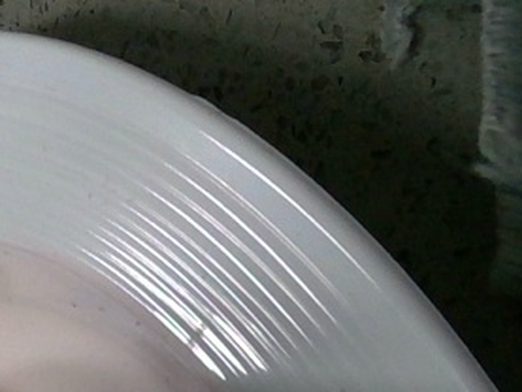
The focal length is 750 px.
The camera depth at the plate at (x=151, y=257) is 95 mm.
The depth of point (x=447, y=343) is 72 mm.
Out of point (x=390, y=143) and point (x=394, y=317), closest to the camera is point (x=394, y=317).
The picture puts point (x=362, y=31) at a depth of 114 mm.
